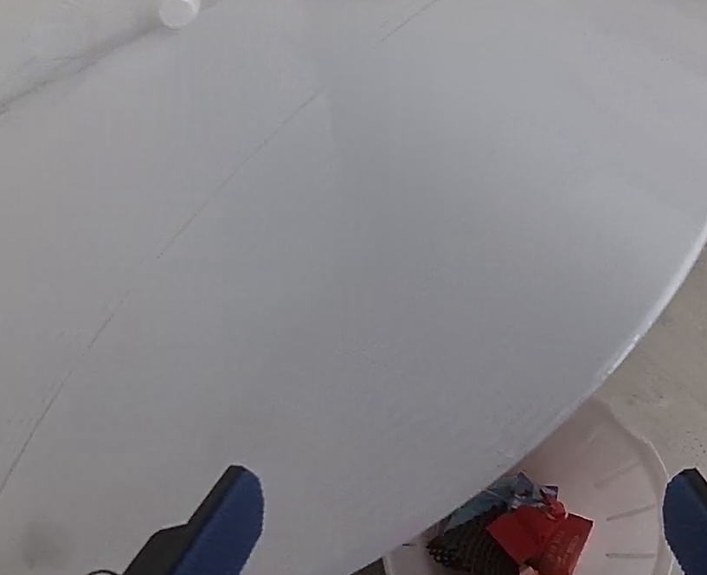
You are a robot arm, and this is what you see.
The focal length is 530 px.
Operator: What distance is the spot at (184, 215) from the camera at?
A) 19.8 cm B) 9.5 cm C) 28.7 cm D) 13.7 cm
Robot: C) 28.7 cm
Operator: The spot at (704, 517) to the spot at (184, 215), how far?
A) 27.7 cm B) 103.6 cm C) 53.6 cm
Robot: A) 27.7 cm
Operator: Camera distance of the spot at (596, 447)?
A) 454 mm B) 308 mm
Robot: A) 454 mm
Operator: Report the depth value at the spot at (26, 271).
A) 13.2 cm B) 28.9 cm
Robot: B) 28.9 cm
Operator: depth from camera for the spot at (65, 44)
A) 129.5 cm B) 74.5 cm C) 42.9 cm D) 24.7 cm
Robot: C) 42.9 cm
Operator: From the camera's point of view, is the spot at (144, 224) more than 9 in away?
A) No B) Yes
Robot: B) Yes
